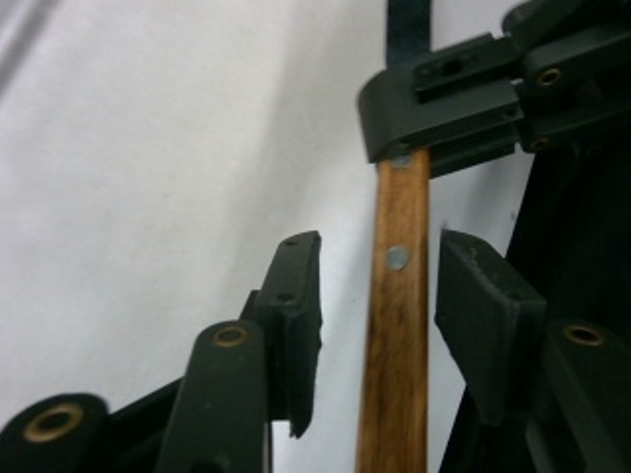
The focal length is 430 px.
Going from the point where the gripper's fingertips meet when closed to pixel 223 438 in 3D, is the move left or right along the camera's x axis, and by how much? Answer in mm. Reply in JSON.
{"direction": "left", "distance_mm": 28}

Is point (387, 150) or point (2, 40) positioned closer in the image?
point (387, 150)

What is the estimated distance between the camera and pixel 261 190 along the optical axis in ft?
0.591

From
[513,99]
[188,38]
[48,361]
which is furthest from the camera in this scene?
[188,38]

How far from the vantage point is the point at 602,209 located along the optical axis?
20.0 centimetres

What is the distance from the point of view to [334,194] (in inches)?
7.19

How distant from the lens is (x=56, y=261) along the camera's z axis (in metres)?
0.169

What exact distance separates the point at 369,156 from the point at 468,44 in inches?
1.56

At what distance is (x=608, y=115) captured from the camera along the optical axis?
0.117 m

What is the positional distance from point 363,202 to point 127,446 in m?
0.136

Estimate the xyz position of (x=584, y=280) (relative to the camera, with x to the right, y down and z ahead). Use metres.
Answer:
(0.129, 0.021, 0.195)

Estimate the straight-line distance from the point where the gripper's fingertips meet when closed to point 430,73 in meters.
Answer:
0.053

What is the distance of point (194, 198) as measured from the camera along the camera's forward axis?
177 millimetres

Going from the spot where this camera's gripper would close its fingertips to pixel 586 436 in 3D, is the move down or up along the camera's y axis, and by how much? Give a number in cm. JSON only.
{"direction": "down", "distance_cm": 1.8}

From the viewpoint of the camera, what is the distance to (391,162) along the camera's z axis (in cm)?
12.3

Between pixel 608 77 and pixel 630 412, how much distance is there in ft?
0.348

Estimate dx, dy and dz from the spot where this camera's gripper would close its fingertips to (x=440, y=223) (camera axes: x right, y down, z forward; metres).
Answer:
(0.038, -0.013, 0.072)

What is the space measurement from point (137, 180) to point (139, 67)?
0.161ft

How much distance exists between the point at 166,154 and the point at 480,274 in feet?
0.465

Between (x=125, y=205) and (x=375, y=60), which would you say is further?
(x=375, y=60)

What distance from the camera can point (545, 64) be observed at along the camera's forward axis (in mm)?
104

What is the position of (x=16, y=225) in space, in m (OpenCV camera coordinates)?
(-0.113, -0.004, 0.170)

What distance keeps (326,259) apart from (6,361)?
12.3cm

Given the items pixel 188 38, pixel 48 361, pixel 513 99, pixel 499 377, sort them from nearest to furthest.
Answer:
pixel 499 377 → pixel 513 99 → pixel 48 361 → pixel 188 38

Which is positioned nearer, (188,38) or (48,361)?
(48,361)

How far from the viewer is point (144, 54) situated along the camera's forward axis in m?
0.185

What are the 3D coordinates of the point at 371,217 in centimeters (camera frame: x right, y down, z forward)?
(2.4, -0.8, 18.2)
